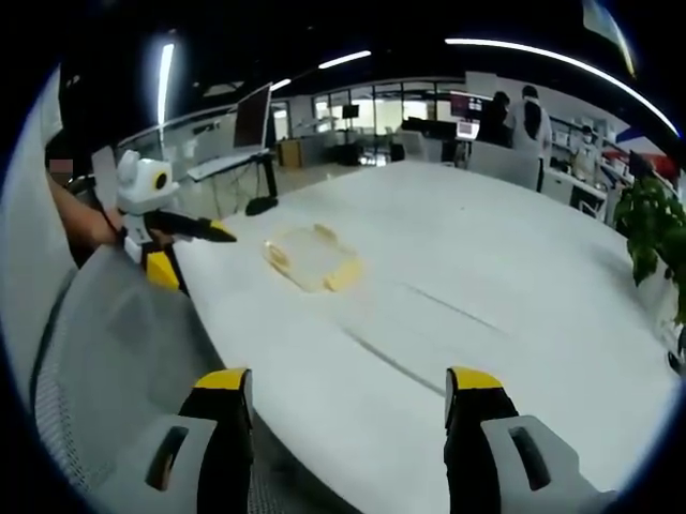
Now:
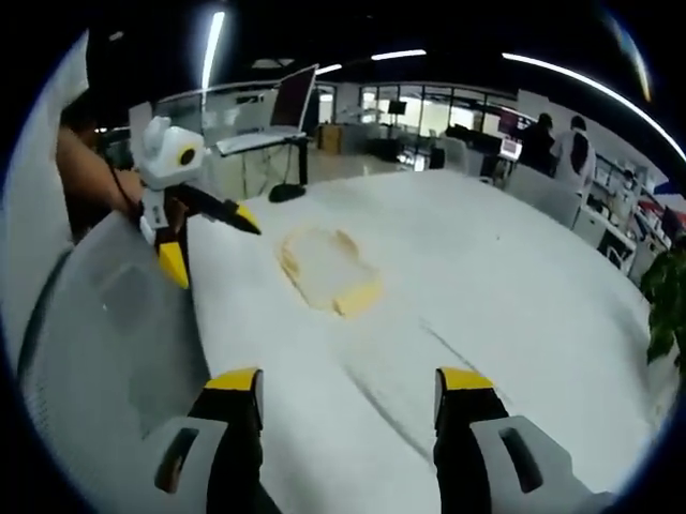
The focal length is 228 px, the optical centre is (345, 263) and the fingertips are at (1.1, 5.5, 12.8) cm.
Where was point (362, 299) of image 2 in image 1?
[349, 276]
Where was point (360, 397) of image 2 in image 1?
[361, 350]
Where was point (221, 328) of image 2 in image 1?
[225, 321]
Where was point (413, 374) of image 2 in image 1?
[407, 326]
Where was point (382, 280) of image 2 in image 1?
[362, 259]
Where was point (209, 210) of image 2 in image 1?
[186, 231]
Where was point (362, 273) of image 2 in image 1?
[344, 256]
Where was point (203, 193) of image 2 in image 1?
[177, 215]
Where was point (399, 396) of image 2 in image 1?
[399, 345]
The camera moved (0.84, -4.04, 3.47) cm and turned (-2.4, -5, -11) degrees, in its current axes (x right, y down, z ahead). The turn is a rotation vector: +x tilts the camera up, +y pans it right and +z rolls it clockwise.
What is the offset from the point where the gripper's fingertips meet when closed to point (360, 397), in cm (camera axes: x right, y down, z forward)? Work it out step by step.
Match in image 1: (361, 350)
Lens distortion: too large to triangulate
Depth by eye ≈ 18.8 cm
Right of the camera ≈ 1.4 cm
Down from the camera ≈ 12.7 cm
From the fingertips = (right, down, depth) - fingertips = (1.4, 12.7, 18.8) - (1.1, 5.5, 12.8) = (0.3, 7.2, 6.0) cm
Between the fingers? no
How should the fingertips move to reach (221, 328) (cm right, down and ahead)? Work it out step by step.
Match in image 1: (225, 321)
Lens distortion: too large to triangulate
Depth by eye ≈ 23.9 cm
Right of the camera ≈ -15.2 cm
Down from the camera ≈ 7.9 cm
From the fingertips = (right, down, depth) - fingertips = (-15.2, 7.9, 23.9) - (1.1, 5.5, 12.8) = (-16.3, 2.4, 11.1) cm
Between the fingers? no
